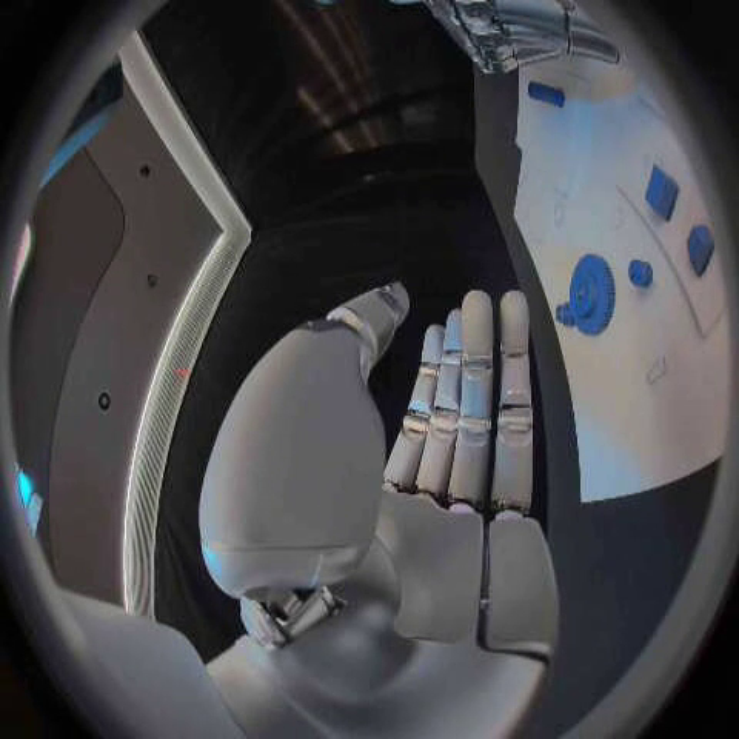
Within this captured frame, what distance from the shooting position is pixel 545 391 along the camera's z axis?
0.834 ft

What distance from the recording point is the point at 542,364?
26.8 cm

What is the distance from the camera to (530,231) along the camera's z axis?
10.12 inches

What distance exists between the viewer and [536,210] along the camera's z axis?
22.1cm
